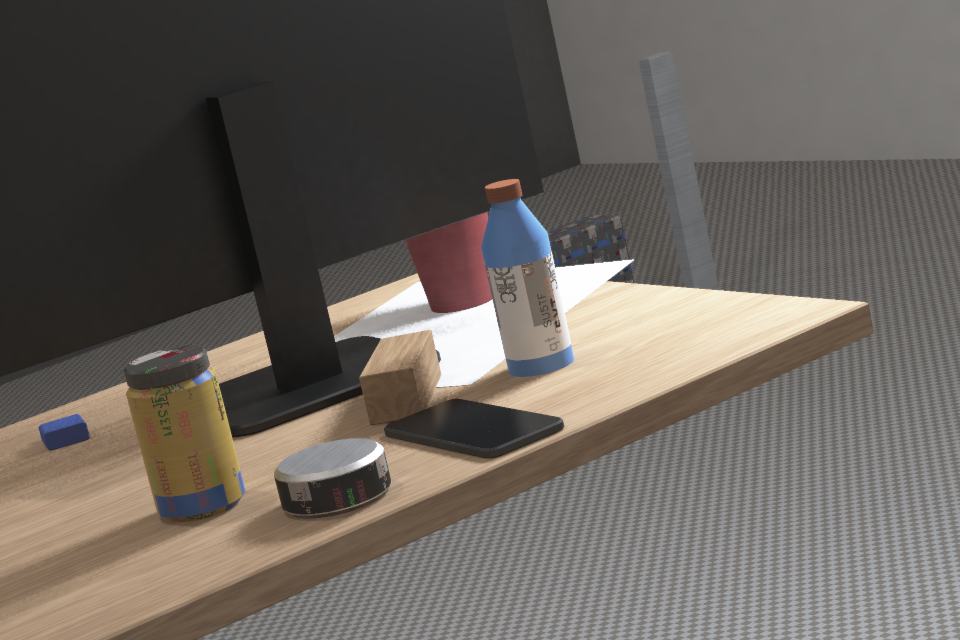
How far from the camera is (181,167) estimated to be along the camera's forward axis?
2.002 meters

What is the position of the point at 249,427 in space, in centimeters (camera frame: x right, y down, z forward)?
(-19.8, 9.2, 197.2)

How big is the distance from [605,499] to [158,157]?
6.000 ft

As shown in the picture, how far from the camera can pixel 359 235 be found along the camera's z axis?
6.892 feet

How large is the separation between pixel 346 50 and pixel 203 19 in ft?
0.471

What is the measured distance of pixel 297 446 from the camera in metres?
1.910

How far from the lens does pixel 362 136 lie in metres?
2.093

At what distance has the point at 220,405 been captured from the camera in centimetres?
177.0

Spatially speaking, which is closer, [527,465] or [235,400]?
[527,465]

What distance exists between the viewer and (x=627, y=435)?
1814mm

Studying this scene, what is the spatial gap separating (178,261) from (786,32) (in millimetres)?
4096

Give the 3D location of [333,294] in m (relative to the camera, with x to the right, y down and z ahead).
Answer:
(-0.361, -0.063, 5.659)

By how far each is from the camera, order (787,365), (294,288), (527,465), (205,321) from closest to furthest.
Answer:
(527,465) → (787,365) → (294,288) → (205,321)

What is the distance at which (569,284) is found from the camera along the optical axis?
226.3cm

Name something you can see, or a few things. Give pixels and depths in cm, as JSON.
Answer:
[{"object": "cup", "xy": [452, 265], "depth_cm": 223.6}, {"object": "bottle", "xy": [524, 285], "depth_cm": 194.4}]

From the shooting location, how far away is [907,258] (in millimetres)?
4783

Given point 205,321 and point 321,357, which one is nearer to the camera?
point 321,357

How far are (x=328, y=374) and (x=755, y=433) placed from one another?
190.1 cm
